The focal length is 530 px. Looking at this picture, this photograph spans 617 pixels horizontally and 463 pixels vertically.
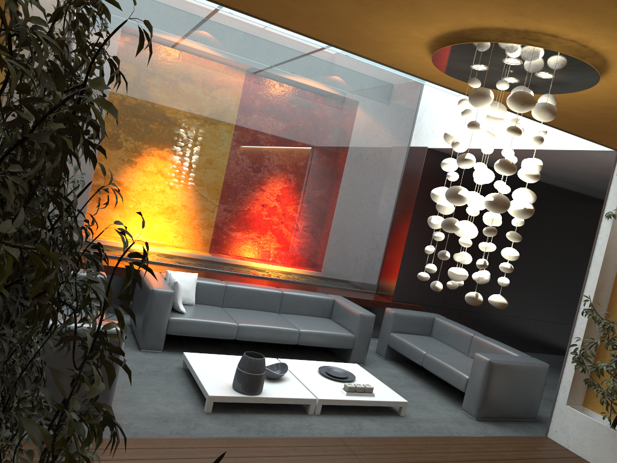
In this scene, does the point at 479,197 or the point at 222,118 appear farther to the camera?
the point at 222,118

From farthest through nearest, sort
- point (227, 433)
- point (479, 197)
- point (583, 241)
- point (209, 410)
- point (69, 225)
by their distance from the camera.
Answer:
point (583, 241) → point (209, 410) → point (227, 433) → point (479, 197) → point (69, 225)

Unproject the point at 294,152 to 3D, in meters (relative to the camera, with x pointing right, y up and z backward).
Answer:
(-0.20, 1.14, -7.69)

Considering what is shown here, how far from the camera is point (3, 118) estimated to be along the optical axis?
1449mm

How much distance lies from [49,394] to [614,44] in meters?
2.99

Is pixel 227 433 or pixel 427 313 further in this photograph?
pixel 427 313

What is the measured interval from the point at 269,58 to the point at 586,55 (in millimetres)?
4996

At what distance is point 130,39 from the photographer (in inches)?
258

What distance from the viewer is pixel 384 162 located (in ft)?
27.4

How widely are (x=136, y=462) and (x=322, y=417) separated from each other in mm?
1848

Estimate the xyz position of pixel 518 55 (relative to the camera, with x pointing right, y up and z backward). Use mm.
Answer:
(1194, 1002, -3039)

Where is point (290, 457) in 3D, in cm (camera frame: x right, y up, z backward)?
(-13, -165, -390)

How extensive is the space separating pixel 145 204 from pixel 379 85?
3.87 metres

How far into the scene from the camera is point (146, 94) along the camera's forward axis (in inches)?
265

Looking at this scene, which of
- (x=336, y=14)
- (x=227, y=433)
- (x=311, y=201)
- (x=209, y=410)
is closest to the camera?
(x=336, y=14)

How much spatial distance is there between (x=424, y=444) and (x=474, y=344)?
227 centimetres

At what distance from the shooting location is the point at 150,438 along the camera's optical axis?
3.73 meters

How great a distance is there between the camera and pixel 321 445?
419cm

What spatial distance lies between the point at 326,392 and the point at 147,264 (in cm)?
394

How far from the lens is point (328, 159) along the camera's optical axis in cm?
793

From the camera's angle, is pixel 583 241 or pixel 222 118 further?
pixel 583 241

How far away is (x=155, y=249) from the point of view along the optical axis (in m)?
7.06

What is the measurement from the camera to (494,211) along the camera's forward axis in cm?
309
